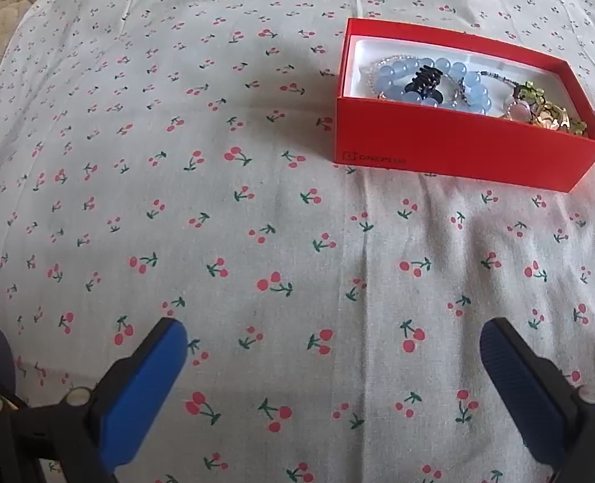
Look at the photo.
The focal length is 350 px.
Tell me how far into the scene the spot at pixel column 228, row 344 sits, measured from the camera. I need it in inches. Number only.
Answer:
6.5
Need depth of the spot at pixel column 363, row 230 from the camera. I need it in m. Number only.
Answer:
0.190
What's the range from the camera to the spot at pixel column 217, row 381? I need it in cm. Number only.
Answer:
15.6
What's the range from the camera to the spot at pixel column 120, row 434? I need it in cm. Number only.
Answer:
6.5
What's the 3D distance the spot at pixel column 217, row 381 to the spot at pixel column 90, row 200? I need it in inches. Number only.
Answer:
6.0
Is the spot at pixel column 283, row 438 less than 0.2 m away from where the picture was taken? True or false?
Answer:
true
